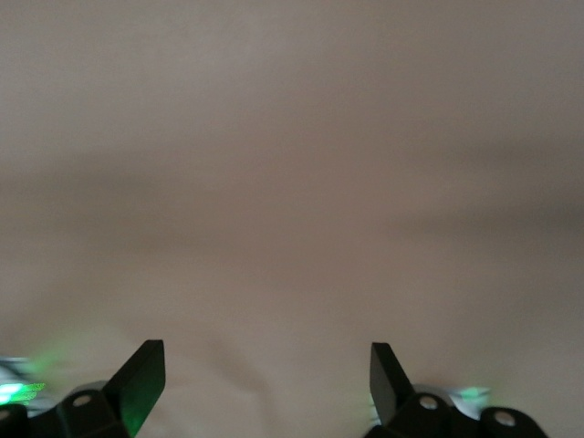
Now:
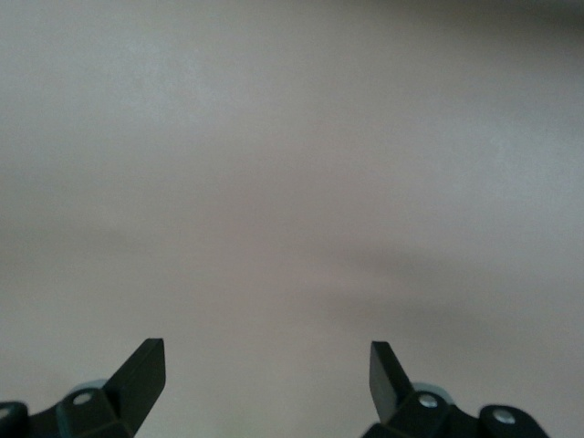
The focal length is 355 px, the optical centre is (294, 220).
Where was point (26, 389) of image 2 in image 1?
[192, 346]
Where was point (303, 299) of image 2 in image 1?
[423, 210]
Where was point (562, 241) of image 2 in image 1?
out of view
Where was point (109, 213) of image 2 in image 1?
[203, 177]
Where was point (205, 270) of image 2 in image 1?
[310, 207]
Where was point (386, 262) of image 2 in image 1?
[517, 140]
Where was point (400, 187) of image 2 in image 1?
[518, 38]
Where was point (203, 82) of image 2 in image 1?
[246, 3]
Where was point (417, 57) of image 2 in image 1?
out of view
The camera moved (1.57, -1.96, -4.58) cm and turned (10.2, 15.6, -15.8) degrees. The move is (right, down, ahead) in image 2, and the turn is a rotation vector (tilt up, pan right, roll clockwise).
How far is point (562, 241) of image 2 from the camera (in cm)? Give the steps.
Same point in image 1: out of view, so can't triangulate
Depth by eye ~ 56.4 cm
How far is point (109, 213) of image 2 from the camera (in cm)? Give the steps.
Same point in image 1: (203, 177)
Lens distortion: small
With the camera's turn undone = (203, 177) rotated by (-10.2, -15.6, 15.8) degrees = (101, 199)
Parallax in y = 199 - 213 = -14 px
Pixels from centre = 199 - 220 = -21 px
Depth = (focal length * move down - pixels from centre * move ahead) / parallax = (355 * (-1.96) - (-21) * (-4.58)) / (-14) = (-695.8 - 96.18) / (-14) = -791.98 / (-14) = 56.6 cm
